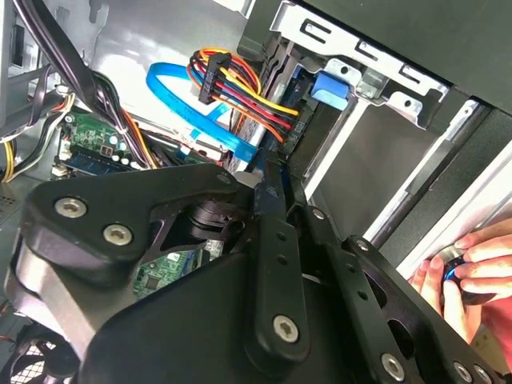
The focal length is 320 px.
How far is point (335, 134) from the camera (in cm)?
16.2
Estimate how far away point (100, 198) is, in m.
0.075
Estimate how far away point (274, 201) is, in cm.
11.3
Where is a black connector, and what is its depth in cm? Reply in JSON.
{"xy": [219, 60], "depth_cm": 14.9}
